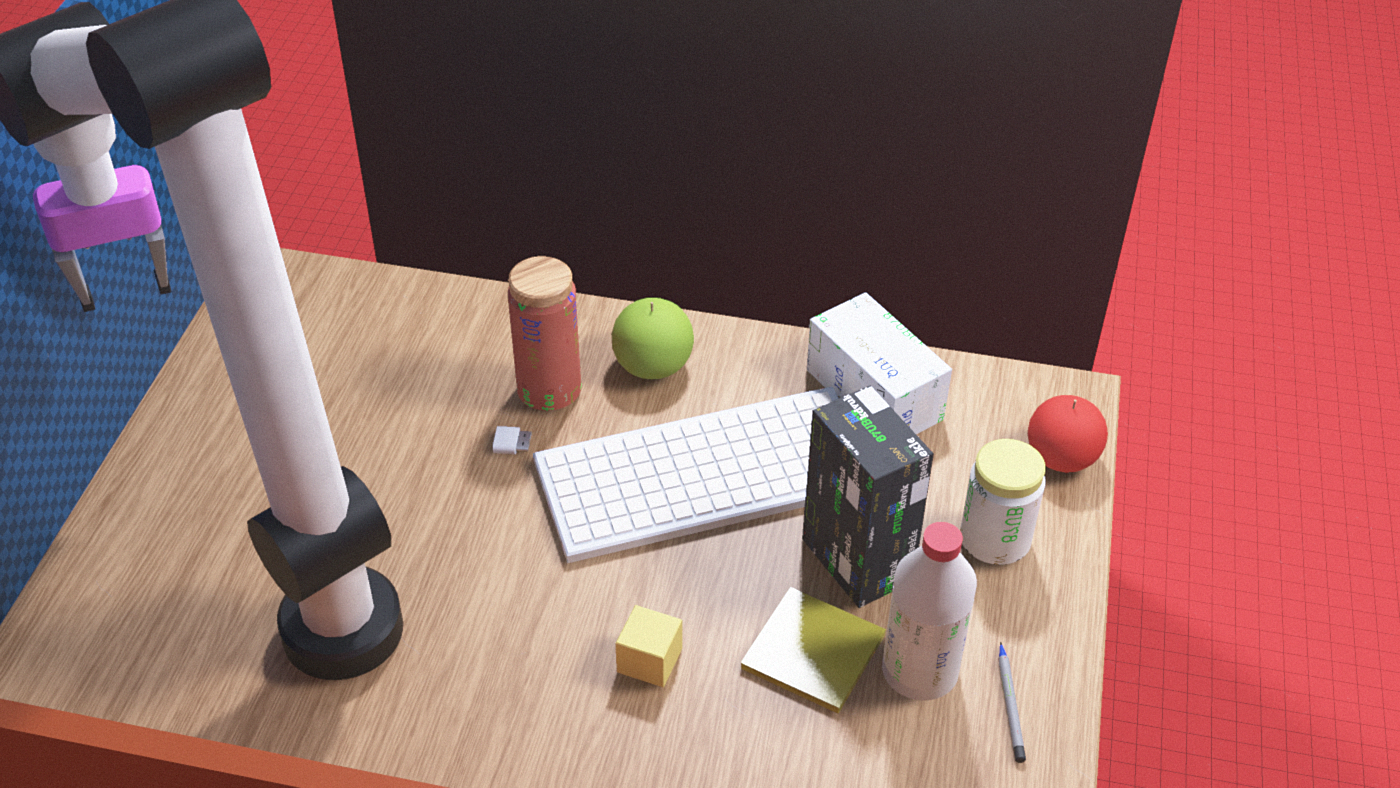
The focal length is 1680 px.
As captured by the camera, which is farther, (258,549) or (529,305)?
(529,305)

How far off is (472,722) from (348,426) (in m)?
0.368

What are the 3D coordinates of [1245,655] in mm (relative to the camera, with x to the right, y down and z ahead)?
(729, 349, 2249)

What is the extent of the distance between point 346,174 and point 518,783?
1.817 metres

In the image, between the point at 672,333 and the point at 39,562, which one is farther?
the point at 672,333

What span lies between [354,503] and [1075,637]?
622mm

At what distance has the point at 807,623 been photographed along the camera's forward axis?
1.451 meters

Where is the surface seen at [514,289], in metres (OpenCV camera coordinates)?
(-0.169, -0.095, 1.538)

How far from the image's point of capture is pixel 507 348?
1.701 metres

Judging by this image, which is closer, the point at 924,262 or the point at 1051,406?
the point at 1051,406

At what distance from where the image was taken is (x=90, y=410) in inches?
61.03

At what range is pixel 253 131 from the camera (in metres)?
3.043

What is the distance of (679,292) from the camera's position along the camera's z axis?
2.214 m

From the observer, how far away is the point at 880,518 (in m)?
1.395

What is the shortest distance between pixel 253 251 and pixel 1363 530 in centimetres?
179.7

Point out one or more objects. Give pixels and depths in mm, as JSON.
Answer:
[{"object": "jar", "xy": [1002, 501], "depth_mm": 1446}, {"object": "keyboard", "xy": [680, 476], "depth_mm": 1561}]

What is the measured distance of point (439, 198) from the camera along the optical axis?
7.178 ft

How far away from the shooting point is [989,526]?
1.471 metres
